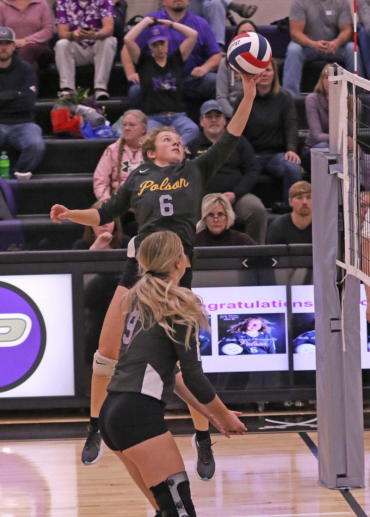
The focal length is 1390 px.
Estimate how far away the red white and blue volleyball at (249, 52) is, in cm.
779.3
